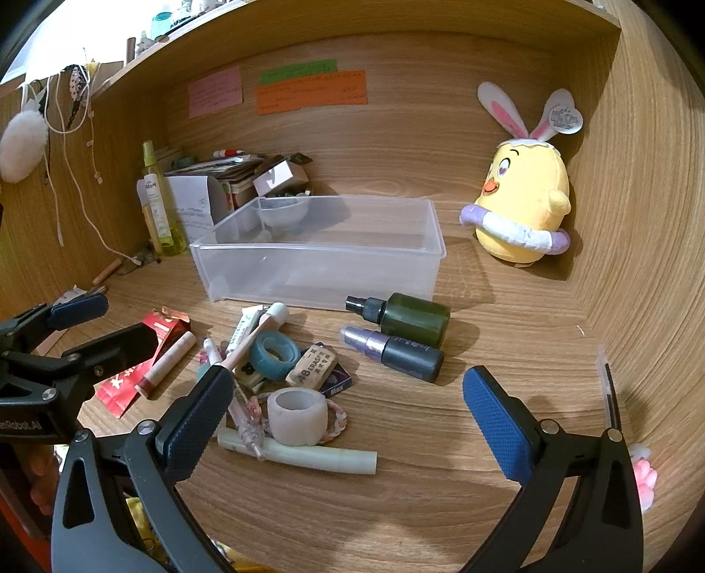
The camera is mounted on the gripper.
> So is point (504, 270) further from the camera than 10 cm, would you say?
yes
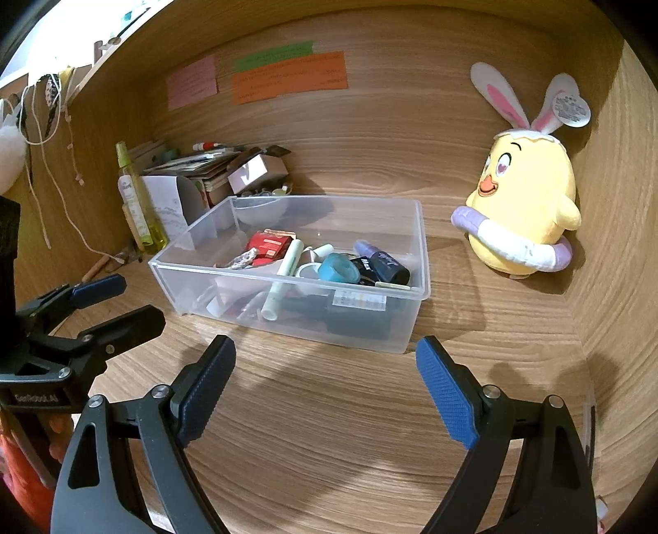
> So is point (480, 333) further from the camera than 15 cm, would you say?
yes
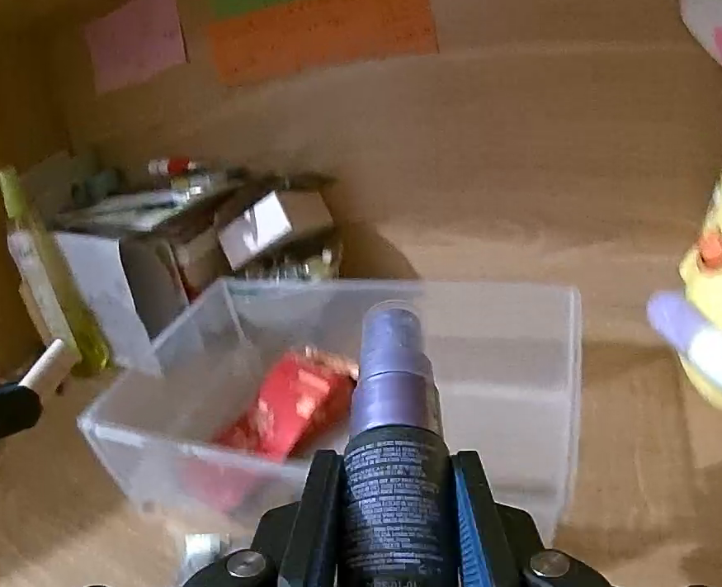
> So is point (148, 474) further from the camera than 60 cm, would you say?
no
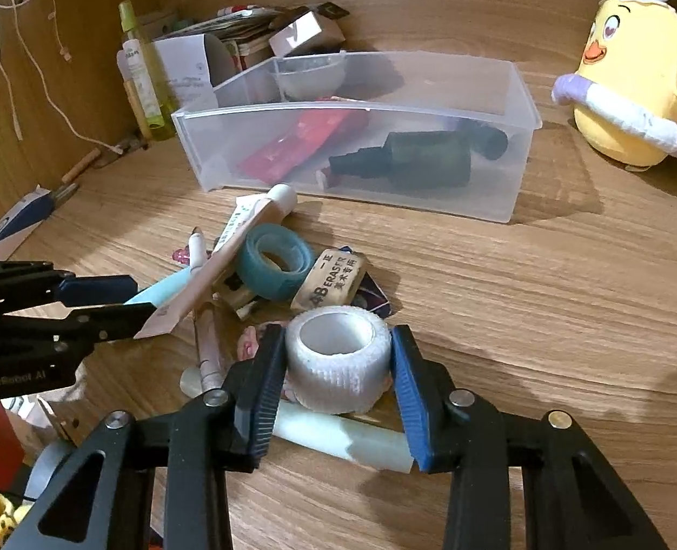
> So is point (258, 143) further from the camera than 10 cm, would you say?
yes
